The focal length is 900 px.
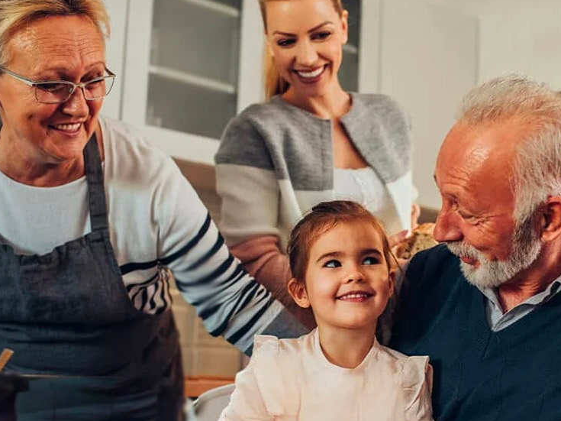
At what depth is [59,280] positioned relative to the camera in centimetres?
115

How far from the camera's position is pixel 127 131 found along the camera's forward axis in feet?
3.90

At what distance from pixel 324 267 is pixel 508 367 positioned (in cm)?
25

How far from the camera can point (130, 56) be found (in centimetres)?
120

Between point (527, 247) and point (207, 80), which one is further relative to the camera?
point (207, 80)

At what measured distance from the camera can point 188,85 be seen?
1.25m

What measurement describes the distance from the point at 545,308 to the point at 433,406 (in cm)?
18

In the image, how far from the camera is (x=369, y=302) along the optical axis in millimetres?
1075

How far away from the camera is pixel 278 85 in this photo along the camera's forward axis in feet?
4.05

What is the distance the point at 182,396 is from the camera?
1126 mm

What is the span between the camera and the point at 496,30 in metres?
1.22

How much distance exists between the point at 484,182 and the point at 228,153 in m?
0.36

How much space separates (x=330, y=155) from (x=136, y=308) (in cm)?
32

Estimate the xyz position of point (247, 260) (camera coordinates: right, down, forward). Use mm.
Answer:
(-42, 66, 1199)

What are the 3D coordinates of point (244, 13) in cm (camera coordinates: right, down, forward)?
(-5, -27, 126)

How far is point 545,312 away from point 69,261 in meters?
0.58

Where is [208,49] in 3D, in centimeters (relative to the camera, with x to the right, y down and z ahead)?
(-10, -22, 126)

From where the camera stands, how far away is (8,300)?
3.75 feet

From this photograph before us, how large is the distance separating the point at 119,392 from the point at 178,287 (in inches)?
6.0

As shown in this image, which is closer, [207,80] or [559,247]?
[559,247]
